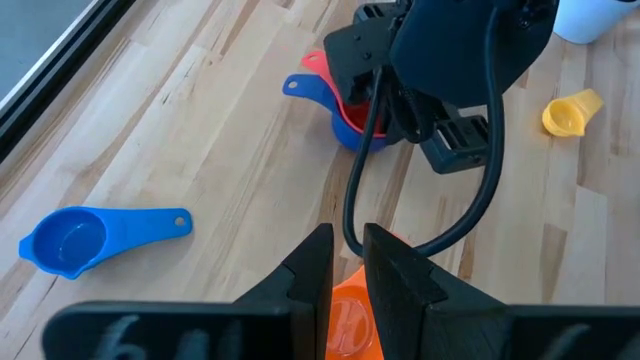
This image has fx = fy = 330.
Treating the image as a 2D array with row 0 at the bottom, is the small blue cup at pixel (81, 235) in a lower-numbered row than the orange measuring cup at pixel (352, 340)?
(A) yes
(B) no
(B)
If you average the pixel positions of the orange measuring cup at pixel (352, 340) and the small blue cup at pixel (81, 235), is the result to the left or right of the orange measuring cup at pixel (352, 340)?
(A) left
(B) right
(A)
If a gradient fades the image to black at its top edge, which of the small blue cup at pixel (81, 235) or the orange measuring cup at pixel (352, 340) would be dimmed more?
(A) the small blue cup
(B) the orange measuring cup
(A)
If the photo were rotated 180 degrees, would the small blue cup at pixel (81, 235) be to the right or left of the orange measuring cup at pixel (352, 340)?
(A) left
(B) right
(B)
